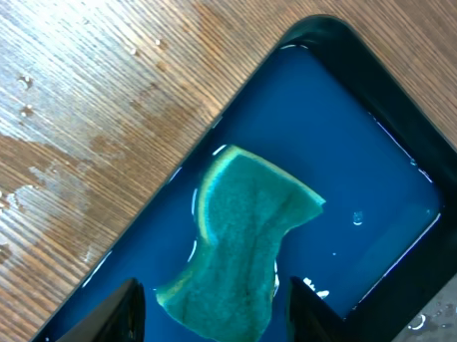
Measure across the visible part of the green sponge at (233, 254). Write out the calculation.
True size ≈ 11.4 cm
Edge pixels: (196, 332), (276, 166)
Apparent size = sqrt((276 - 196)^2 + (332 - 166)^2) = 184 px
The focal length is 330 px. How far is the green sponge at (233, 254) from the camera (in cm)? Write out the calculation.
Distance from the camera = focal length * true size / apparent size = 330 * 11.4 / 184 = 20.4 cm
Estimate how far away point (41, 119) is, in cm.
18.8
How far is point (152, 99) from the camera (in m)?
0.195
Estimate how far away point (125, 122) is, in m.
0.196
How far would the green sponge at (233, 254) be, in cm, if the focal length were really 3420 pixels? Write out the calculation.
Distance from the camera = focal length * true size / apparent size = 3420 * 11.4 / 184 = 211.9 cm
